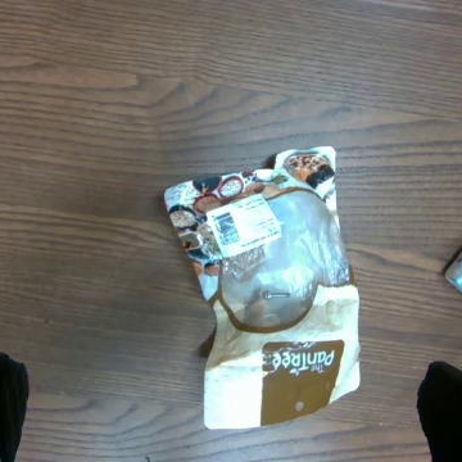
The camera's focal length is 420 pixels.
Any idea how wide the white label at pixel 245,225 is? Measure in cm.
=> Approx. 4.8 cm.
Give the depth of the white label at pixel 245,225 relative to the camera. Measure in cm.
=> Approx. 31.7 cm.
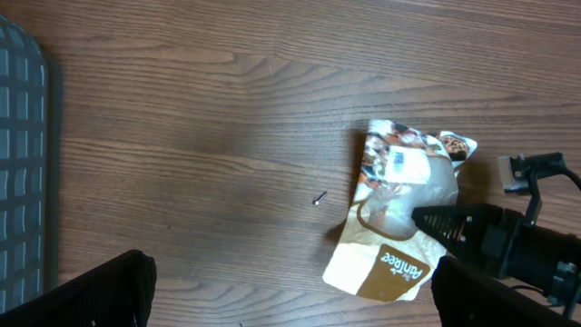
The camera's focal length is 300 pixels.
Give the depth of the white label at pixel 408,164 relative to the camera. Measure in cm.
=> Approx. 32.2 cm.
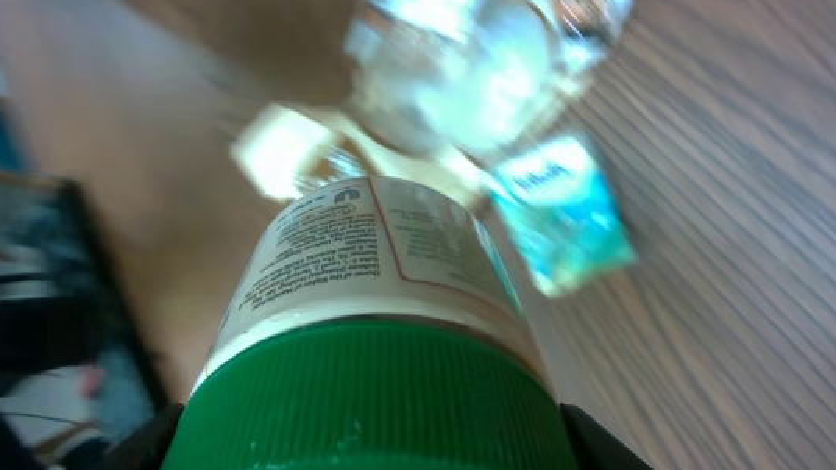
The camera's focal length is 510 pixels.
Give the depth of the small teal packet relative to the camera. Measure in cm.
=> Approx. 25.4 cm.
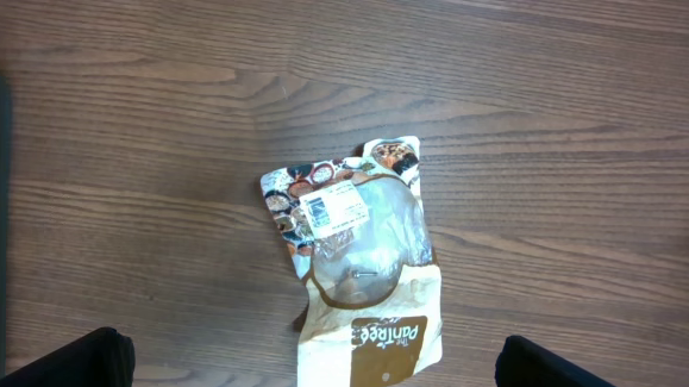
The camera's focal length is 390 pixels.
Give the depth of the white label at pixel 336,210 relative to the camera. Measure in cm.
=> Approx. 31.7 cm.
